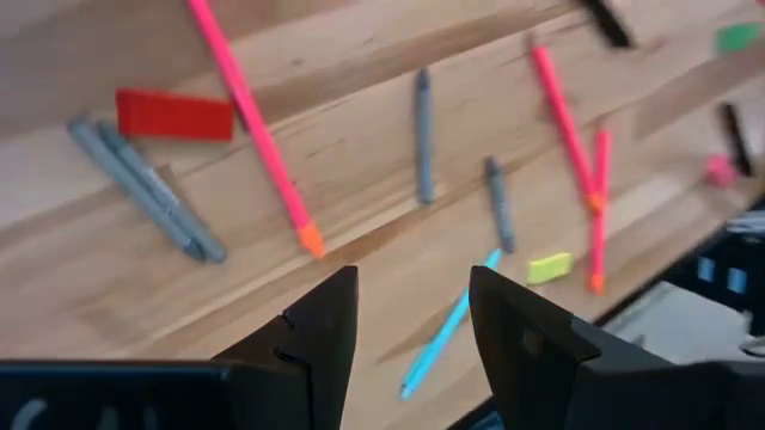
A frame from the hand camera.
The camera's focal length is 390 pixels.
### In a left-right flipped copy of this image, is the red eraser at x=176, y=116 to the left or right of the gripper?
right

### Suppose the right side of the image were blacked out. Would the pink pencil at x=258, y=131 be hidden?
no

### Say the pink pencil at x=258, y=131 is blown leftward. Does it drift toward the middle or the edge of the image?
the edge

